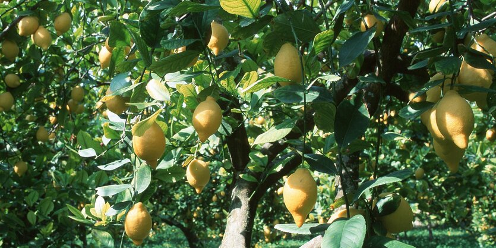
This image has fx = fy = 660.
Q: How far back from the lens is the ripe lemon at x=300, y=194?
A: 105.6 centimeters.
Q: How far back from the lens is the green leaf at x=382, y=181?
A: 100.9 centimeters.
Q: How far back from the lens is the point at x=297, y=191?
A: 105.6 centimeters.
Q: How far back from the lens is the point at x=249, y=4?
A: 104.3 centimeters.
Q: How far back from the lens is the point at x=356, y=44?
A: 106.6 centimeters.
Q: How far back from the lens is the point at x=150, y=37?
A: 118.8 centimeters.
